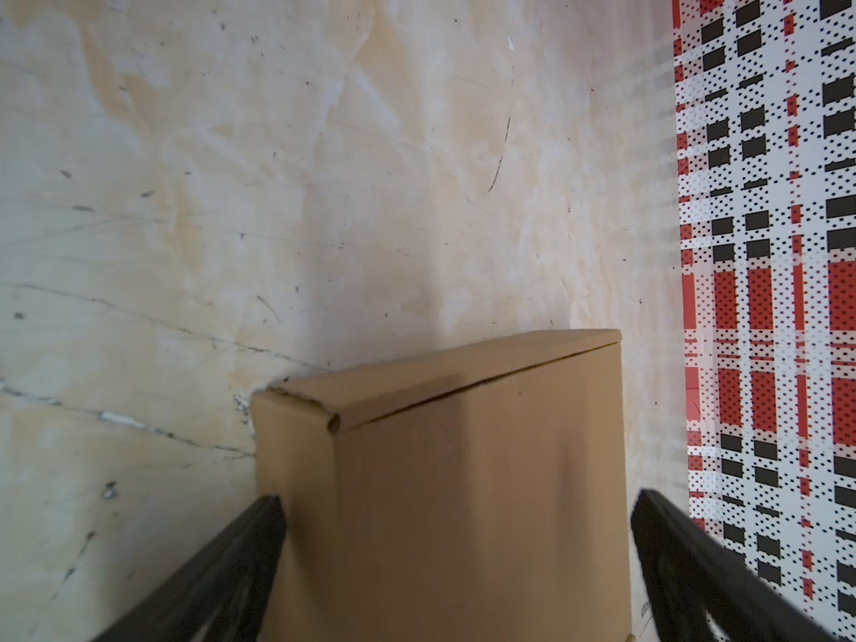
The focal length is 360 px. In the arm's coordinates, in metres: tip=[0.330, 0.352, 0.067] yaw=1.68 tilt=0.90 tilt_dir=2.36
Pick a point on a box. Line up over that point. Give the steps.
Box: at (442, 466)
Going straight down, the gripper lands at: (438, 512)
Offset right in the picture: about 0.002 m
Offset up in the picture: about 0.012 m
Picture right, in the arm's axes = (cos(yaw), sin(yaw)) = (cos(1.68), sin(1.68)) = (-0.109, 0.994)
Picture up, in the arm's axes = (-sin(yaw), cos(yaw)) = (-0.994, -0.109)
Move = offset right * picture right + offset up * picture up = 0.002 * (-0.109, 0.994) + 0.012 * (-0.994, -0.109) = (-0.012, 0.001) m
New position = tip + move = (0.330, 0.352) + (-0.012, 0.001) = (0.318, 0.353) m
Length of the move = sqrt((-0.012)^2 + 0.001^2) = 0.012 m
Lined up to begin with (within 0.02 m)? 0.012 < 0.02, so yes
